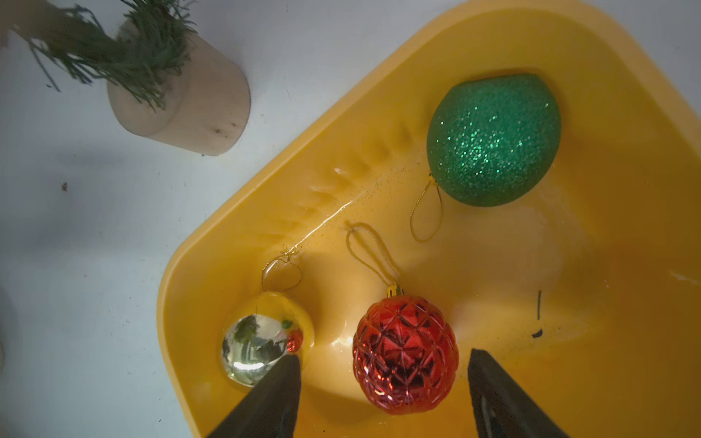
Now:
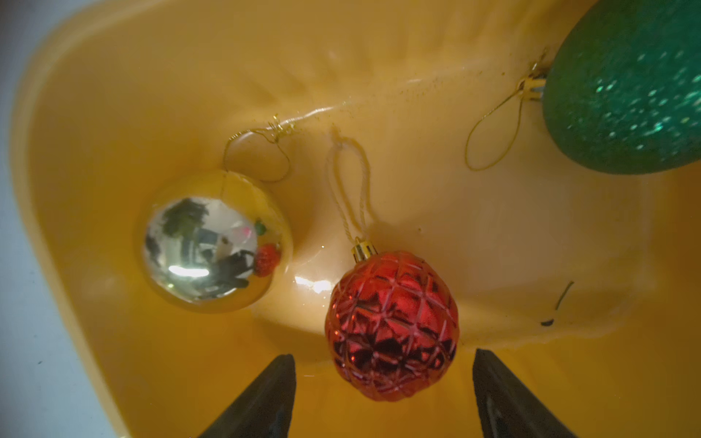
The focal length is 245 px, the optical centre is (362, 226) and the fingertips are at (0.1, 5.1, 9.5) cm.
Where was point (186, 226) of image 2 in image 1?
[248, 334]
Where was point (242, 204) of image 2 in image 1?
[274, 311]
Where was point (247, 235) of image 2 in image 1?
[278, 330]
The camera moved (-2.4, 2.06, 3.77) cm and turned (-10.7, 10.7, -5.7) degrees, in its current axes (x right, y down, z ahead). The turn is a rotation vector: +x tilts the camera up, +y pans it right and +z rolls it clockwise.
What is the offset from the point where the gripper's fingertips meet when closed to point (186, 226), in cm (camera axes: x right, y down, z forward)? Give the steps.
Match in image 1: (248, 334)
Lens distortion: small, but non-square pixels can throw off triangulation
Depth by eye: about 8.9 cm
Right of the camera = (x - centre x) * depth / focal length = (186 - 362) * 8.9 / 245 = -6.4 cm
Down from the camera = (y - centre y) * depth / focal length = (226 - 226) * 8.9 / 245 = 0.0 cm
Offset = (right, down, depth) - fingertips = (-6.4, 0.0, 8.9) - (0.1, 5.1, 9.5) = (-6.5, -5.1, -0.6) cm
Between the fingers? no
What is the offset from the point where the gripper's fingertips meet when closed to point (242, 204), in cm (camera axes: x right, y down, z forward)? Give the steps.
Match in image 1: (274, 311)
Lens distortion: small, but non-square pixels can throw off triangulation
Depth by eye: about 9.6 cm
Right of the camera = (x - centre x) * depth / focal length = (242 - 362) * 9.6 / 245 = -4.7 cm
Down from the camera = (y - centre y) * depth / focal length = (204 - 226) * 9.6 / 245 = -0.9 cm
Offset = (right, down, depth) - fingertips = (-4.7, -0.9, 9.6) - (0.1, 5.1, 9.5) = (-4.8, -6.0, 0.1) cm
Between the fingers? no
